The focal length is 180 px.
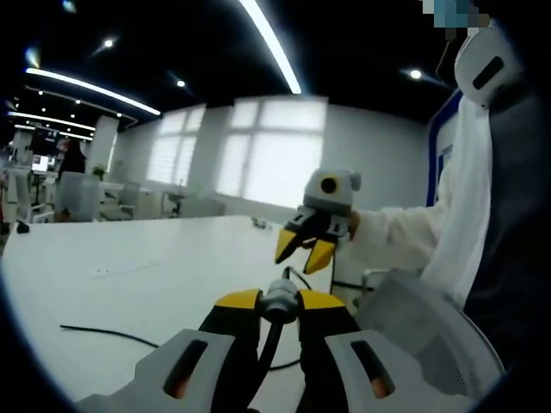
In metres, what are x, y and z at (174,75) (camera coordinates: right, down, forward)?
(-1.731, -2.212, 2.079)

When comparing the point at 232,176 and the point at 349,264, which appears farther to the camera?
the point at 232,176

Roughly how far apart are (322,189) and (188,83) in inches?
141.39

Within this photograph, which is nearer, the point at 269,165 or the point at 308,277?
the point at 308,277

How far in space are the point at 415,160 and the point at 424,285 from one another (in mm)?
2559

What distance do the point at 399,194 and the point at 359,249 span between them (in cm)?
226.1

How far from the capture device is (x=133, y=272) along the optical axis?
41.4 cm

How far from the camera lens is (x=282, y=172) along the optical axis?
8.232 feet

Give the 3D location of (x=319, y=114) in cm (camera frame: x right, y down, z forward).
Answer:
(61.5, -133.9, 235.2)

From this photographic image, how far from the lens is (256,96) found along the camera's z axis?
8.623ft

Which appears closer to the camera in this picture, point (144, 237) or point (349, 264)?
point (144, 237)

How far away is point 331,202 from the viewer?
0.272 m

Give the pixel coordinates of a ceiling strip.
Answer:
(269, 43)

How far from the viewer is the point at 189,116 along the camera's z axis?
302.5 cm

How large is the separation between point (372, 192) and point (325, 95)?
1593 millimetres

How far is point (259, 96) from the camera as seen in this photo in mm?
2613

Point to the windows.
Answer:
[258, 159]

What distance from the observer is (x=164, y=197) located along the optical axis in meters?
2.708

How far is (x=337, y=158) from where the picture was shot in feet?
7.467
